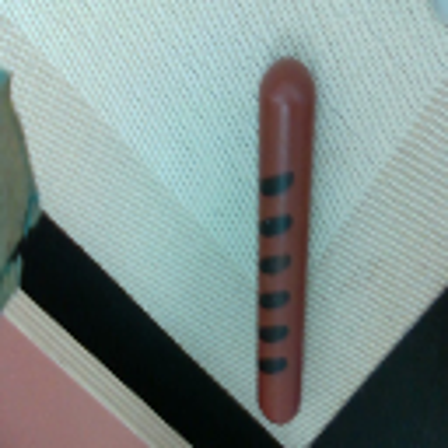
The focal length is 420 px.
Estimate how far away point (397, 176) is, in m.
0.16
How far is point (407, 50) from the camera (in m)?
0.15
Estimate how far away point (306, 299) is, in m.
0.17
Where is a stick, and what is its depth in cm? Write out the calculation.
Pixel: (285, 246)
Edges: (260, 241), (306, 241)
Size in the image = 306 - 260 = 46 px
Physical size ≈ 1.6 cm
Depth = focal length · physical size / size in the image = 420 · 1.6 / 46 = 14.6 cm
